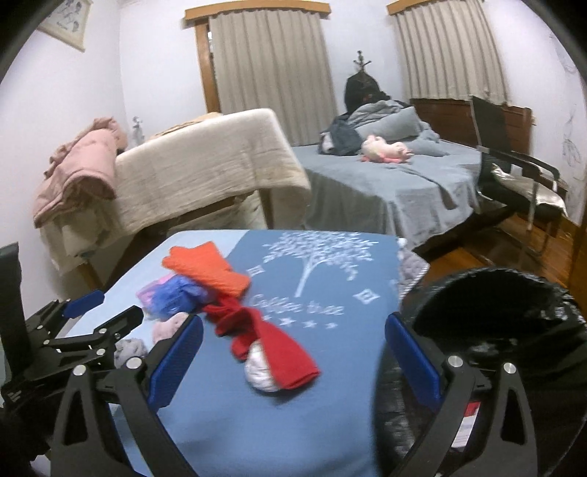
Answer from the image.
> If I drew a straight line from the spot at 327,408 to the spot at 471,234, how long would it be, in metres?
1.467 metres
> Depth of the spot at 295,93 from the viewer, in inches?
90.0 inches
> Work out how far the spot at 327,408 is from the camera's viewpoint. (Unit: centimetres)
17.3 centimetres
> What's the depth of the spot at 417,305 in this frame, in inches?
9.4 inches
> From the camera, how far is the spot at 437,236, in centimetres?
96.3 centimetres
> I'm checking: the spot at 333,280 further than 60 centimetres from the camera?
No
